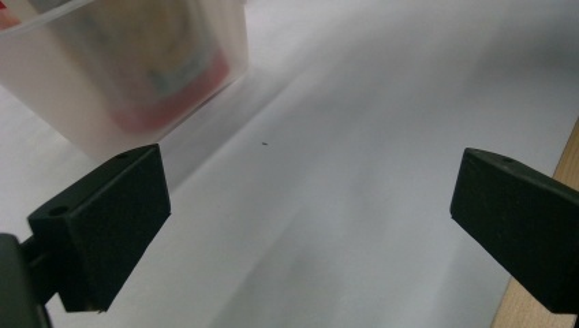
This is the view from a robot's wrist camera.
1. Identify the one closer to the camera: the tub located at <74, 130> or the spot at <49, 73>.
The spot at <49, 73>
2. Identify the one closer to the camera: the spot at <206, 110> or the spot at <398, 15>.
The spot at <206, 110>
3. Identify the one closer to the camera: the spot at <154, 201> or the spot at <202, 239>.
The spot at <154, 201>
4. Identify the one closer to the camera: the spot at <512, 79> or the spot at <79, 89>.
The spot at <79, 89>
